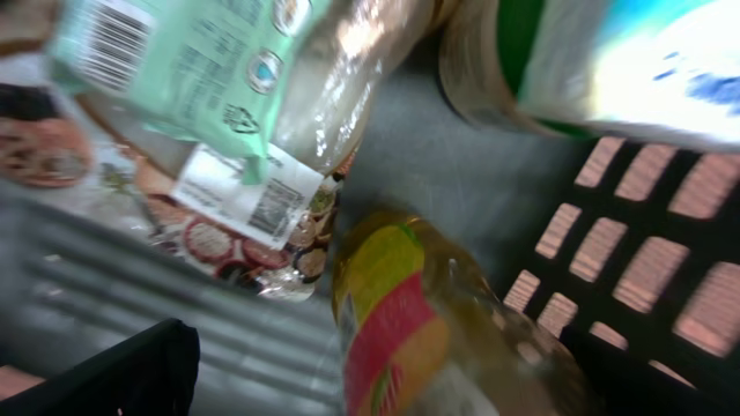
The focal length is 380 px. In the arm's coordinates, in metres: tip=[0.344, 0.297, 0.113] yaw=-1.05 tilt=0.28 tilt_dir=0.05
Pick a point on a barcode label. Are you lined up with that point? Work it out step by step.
Barcode label: pixel (121, 22)
Spot straight below the gripper: (346, 241)
Gap right in the picture ≈ -0.072 m
Gap up in the picture ≈ 0.084 m
Picture right, in the arm's axes = (cos(yaw), sin(yaw)) = (cos(-1.05), sin(-1.05)) = (0.498, -0.867)
Picture up, in the arm's axes = (-sin(yaw), cos(yaw)) = (0.867, 0.498)
Move = gap right · picture right + gap up · picture up = -0.072 · (0.498, -0.867) + 0.084 · (0.867, 0.498) = (0.037, 0.104) m
Target = tip + move = (0.344, 0.297) + (0.037, 0.104) = (0.381, 0.401) m
Distance to move = √(0.037² + 0.104²) = 0.110 m
Lined up (within 0.02 m)? 0.110 ≥ 0.02, so no
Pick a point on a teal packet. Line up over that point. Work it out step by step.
Teal packet: pixel (189, 59)
Spot straight below the gripper: (346, 241)
Gap right in the picture ≈ -0.052 m
Gap up in the picture ≈ 0.074 m
Picture right, in the arm's axes = (cos(yaw), sin(yaw)) = (cos(-1.05), sin(-1.05)) = (0.498, -0.867)
Picture up, in the arm's axes = (-sin(yaw), cos(yaw)) = (0.867, 0.498)
Move = gap right · picture right + gap up · picture up = -0.052 · (0.498, -0.867) + 0.074 · (0.867, 0.498) = (0.038, 0.082) m
Target = tip + move = (0.344, 0.297) + (0.038, 0.082) = (0.382, 0.379) m
Distance to move = √(0.038² + 0.082²) = 0.090 m
Lined up before the move (within 0.02 m)? 0.090 ≥ 0.02, so no
